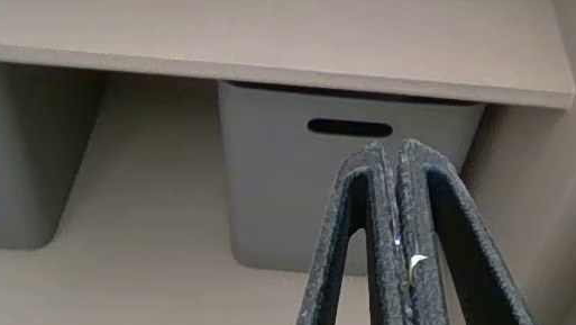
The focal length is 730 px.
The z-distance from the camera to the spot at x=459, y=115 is 648 millimetres.
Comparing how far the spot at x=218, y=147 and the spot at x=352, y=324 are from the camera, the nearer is the spot at x=352, y=324.
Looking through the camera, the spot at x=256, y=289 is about 850 millimetres away.
